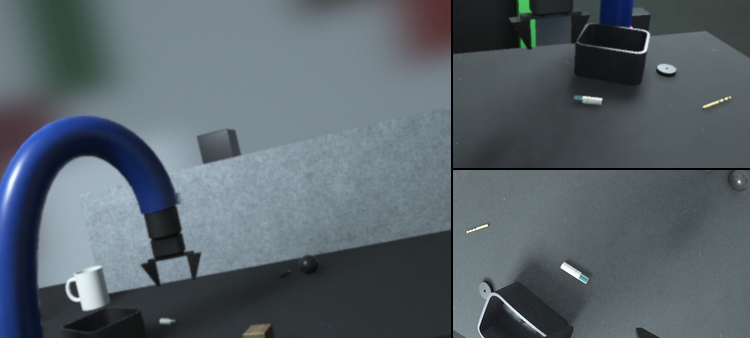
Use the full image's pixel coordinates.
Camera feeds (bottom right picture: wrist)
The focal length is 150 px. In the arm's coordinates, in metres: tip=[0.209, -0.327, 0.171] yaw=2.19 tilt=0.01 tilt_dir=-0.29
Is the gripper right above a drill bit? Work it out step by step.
Drill bit: at (478, 228)
Going straight down, the gripper lands at: (606, 299)
Offset right in the image ≈ -0.243 m
Offset up in the image ≈ 0.114 m
Image right, in the arm's axes = (cos(yaw), sin(yaw)) = (cos(2.19), sin(2.19)) = (-0.580, 0.814)
Image up, in the arm's axes = (-sin(yaw), cos(yaw)) = (-0.814, -0.580)
Move = offset right × image right + offset up × image up = -0.243 × (-0.580, 0.814) + 0.114 × (-0.814, -0.580) = (0.048, -0.264) m
Target = tip + move = (0.209, -0.327) + (0.048, -0.264) = (0.257, -0.591) m
Length of the move = √(0.048² + (-0.264)²) = 0.268 m
Lined up (within 0.02 m)? 0.268 ≥ 0.02, so no
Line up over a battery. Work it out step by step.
Battery: at (574, 272)
Going straight down, the gripper lands at: (606, 299)
Offset right in the image ≈ -0.045 m
Offset up in the image ≈ 0.043 m
Image right, in the arm's axes = (cos(yaw), sin(yaw)) = (cos(2.19), sin(2.19)) = (-0.580, 0.814)
Image up, in the arm's axes = (-sin(yaw), cos(yaw)) = (-0.814, -0.580)
Move = offset right × image right + offset up × image up = -0.045 × (-0.580, 0.814) + 0.043 × (-0.814, -0.580) = (-0.009, -0.062) m
Target = tip + move = (0.209, -0.327) + (-0.009, -0.062) = (0.200, -0.389) m
Length of the move = √((-0.009)² + (-0.062)²) = 0.063 m
Already lined up (within 0.02 m)? 0.063 ≥ 0.02, so no
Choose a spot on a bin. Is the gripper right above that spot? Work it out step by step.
Bin: at (525, 307)
Going straight down, the gripper lands at: (606, 299)
Offset right in the image ≈ -0.112 m
Offset up in the image ≈ -0.005 m
Image right, in the arm's axes = (cos(yaw), sin(yaw)) = (cos(2.19), sin(2.19)) = (-0.580, 0.814)
Image up, in the arm's axes = (-sin(yaw), cos(yaw)) = (-0.814, -0.580)
Move = offset right × image right + offset up × image up = -0.112 × (-0.580, 0.814) + (-0.005) × (-0.814, -0.580) = (0.069, -0.088) m
Target = tip + move = (0.209, -0.327) + (0.069, -0.088) = (0.278, -0.415) m
Length of the move = √(0.069² + (-0.088)²) = 0.112 m
Lined up (within 0.02 m)? 0.112 ≥ 0.02, so no
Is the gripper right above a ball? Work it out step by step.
Ball: at (738, 180)
Going straight down, the gripper lands at: (606, 299)
Offset right in the image ≈ 0.225 m
Offset up in the image ≈ 0.204 m
Image right, in the arm's axes = (cos(yaw), sin(yaw)) = (cos(2.19), sin(2.19)) = (-0.580, 0.814)
Image up, in the arm's axes = (-sin(yaw), cos(yaw)) = (-0.814, -0.580)
Move = offset right × image right + offset up × image up = 0.225 × (-0.580, 0.814) + 0.204 × (-0.814, -0.580) = (-0.297, 0.065) m
Target = tip + move = (0.209, -0.327) + (-0.297, 0.065) = (-0.088, -0.262) m
Length of the move = √((-0.297)² + 0.065²) = 0.304 m
Lined up (within 0.02 m)? 0.304 ≥ 0.02, so no
